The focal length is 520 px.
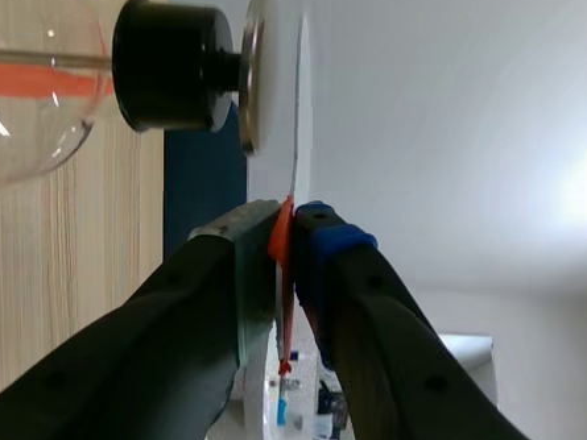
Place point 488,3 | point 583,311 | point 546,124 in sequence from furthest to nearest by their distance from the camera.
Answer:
point 583,311
point 546,124
point 488,3

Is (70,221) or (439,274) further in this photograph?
(439,274)

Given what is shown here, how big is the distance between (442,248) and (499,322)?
72.1 centimetres

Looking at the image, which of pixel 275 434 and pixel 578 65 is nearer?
pixel 578 65

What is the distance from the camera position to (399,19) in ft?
4.025

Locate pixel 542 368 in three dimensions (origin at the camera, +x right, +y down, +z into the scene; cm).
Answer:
(130.0, 77.7, 259.4)

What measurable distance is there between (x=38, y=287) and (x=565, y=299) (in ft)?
9.678

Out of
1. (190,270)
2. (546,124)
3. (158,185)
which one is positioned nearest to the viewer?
(190,270)

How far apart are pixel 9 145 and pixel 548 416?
2.818m

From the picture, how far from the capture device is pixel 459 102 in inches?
58.02

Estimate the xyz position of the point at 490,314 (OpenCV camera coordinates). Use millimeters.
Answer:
(1074, 516, 2748)

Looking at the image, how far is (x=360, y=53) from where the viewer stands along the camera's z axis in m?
1.347

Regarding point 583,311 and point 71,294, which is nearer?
point 71,294

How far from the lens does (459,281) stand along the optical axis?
263.8 cm

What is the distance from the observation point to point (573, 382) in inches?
100.28

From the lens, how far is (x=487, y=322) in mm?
2728

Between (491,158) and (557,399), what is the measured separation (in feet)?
5.088

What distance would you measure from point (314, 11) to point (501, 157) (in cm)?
85.0

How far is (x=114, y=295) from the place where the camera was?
1.470 feet

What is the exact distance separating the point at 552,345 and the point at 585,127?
5.126ft

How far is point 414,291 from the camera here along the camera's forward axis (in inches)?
110.84

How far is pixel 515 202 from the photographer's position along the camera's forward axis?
1915mm

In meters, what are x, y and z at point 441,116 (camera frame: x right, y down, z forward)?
(0.451, -0.316, 1.539)
